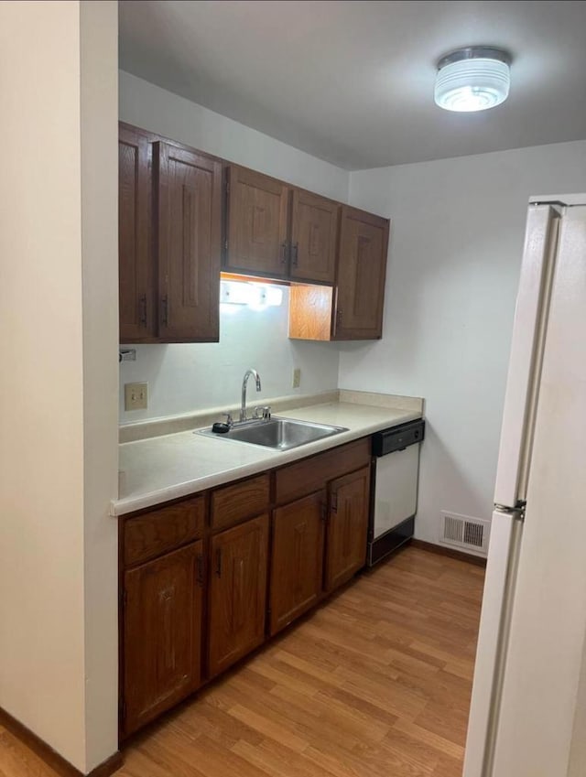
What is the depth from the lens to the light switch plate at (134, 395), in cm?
229.5
